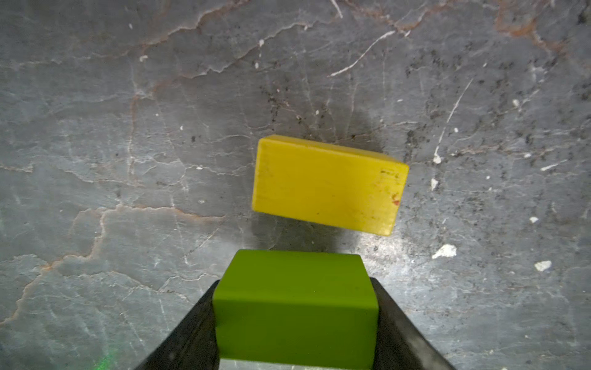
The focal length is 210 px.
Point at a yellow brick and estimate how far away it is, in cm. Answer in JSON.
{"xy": [330, 185], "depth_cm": 8.2}
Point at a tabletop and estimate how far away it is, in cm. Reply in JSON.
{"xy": [127, 160], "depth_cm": 12.0}
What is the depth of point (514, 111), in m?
0.097
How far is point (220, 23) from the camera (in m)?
0.099
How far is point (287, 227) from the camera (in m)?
0.120
